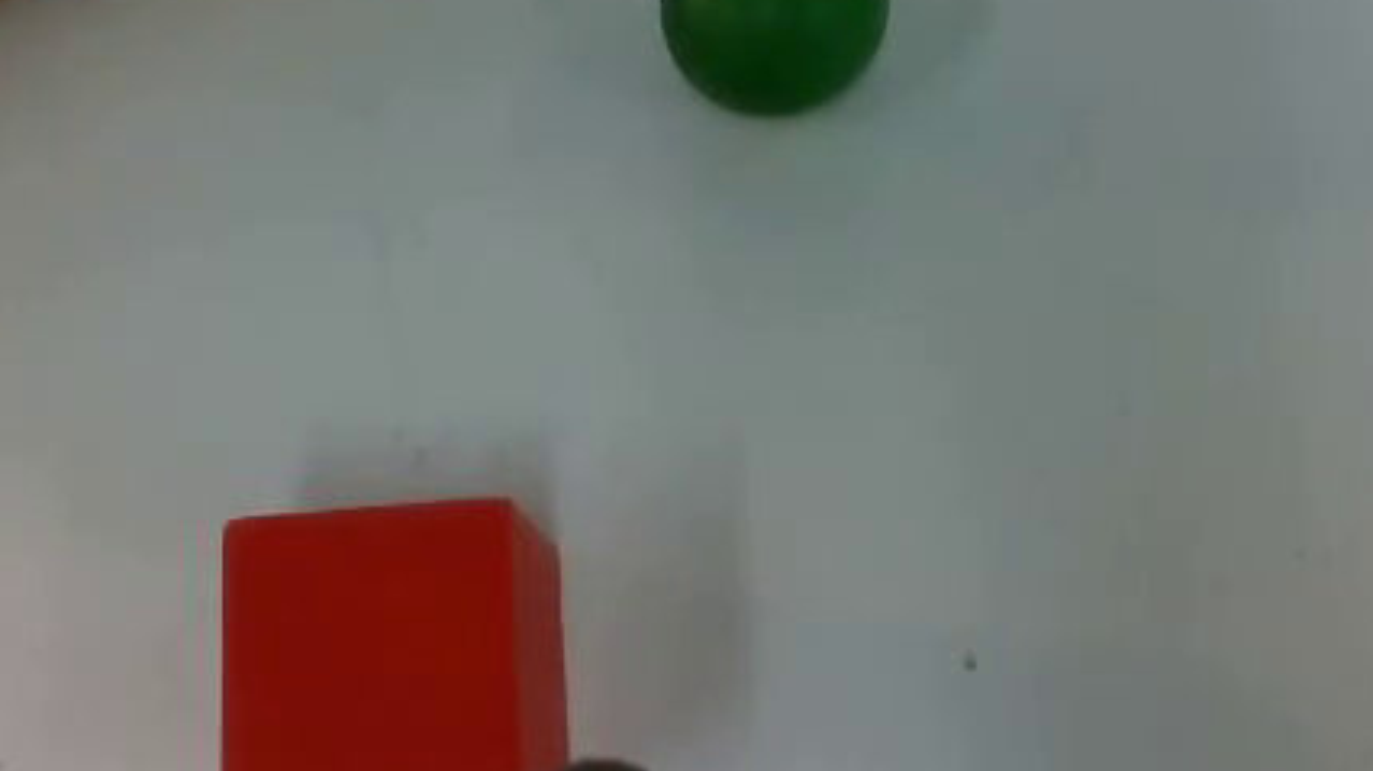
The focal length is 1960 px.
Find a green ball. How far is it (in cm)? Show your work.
Position in the image: (775, 4)
Endpoints: (662, 1), (887, 1)
Apparent size = 887 - 662 = 225 px
Actual size ≈ 4.2 cm
Distance = focal length × actual size / apparent size = 1960 × 4.2 / 225 = 36.6 cm
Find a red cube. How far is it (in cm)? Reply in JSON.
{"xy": [394, 656], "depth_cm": 31.7}
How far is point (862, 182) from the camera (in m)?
0.387
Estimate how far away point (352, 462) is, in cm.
38.0
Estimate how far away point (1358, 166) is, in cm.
38.0
